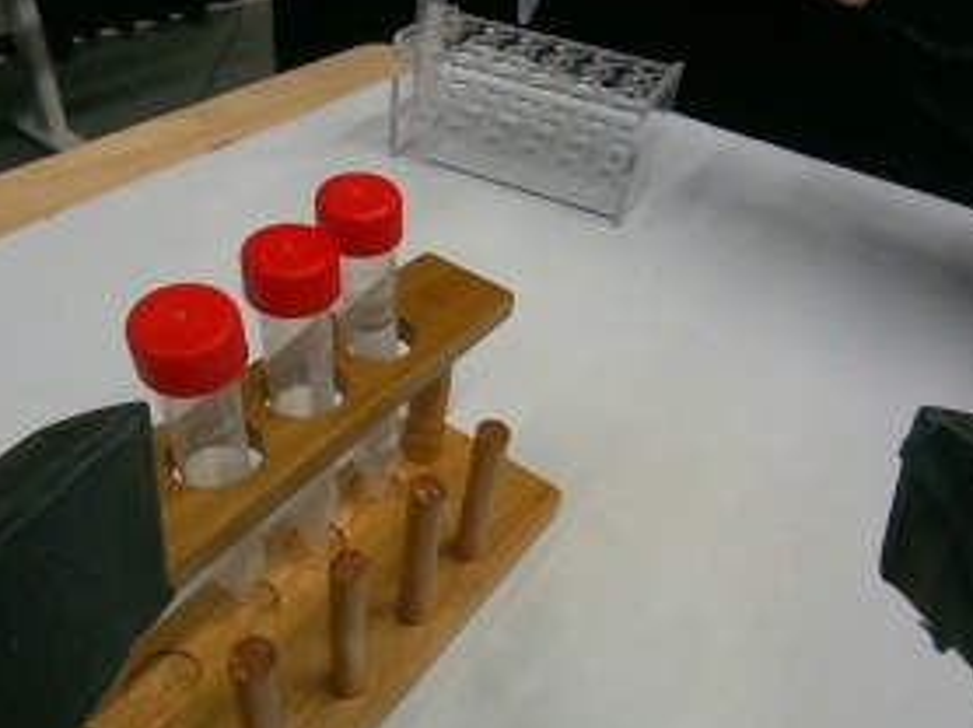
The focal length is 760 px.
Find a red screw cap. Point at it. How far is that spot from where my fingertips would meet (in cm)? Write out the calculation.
Where the fingertips would meet: pixel (516, 458), depth ≈ 11.4 cm
Red screw cap: pixel (187, 334), depth ≈ 13.7 cm
Ahead = object depth - fingertip depth = 13.7 - 11.4 = 2.3 cm
Right of the fingertips ≈ -5.7 cm
Down from the fingertips ≈ -2.1 cm
Distance = √(ahead² + right² + down²) = √(2.3² + (-5.7)² + (-2.1)²) = 6.5 cm
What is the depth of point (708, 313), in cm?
39.1
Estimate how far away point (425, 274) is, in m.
0.240
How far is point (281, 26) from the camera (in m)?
1.462
